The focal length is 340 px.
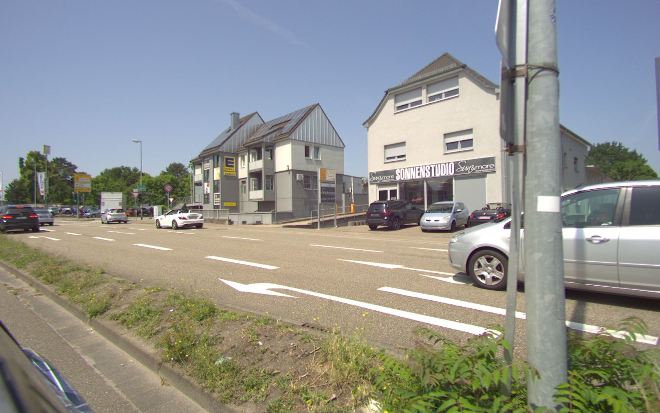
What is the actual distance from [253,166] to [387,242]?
2670cm

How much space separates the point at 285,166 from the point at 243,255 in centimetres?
2565

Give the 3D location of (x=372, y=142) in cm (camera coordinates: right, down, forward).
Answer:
(369, -471, 2651)

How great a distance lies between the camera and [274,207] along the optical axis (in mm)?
36436

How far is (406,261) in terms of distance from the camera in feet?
27.0

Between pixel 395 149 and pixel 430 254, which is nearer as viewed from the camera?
pixel 430 254

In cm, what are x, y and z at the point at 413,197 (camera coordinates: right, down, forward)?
(742, -65, 2868)

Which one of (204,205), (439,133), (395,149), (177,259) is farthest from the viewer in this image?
(204,205)

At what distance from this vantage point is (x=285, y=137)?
34274 millimetres

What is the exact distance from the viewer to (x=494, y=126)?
19.9m

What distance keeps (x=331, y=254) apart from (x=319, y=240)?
4.19 meters

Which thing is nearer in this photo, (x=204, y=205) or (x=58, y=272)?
(x=58, y=272)

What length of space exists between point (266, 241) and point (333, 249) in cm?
391

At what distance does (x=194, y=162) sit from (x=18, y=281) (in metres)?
42.9

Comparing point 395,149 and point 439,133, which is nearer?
point 439,133

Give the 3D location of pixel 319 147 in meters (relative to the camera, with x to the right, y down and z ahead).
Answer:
(-0.56, -6.09, 36.86)

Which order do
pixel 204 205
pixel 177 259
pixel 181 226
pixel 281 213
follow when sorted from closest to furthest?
pixel 177 259
pixel 181 226
pixel 281 213
pixel 204 205

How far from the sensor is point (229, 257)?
367 inches

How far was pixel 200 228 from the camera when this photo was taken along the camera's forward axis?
2239cm

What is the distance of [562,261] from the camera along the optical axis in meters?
4.64

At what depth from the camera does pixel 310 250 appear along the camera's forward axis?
10.5m

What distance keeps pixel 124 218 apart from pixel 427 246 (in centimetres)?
3054

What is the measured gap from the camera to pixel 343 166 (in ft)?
129
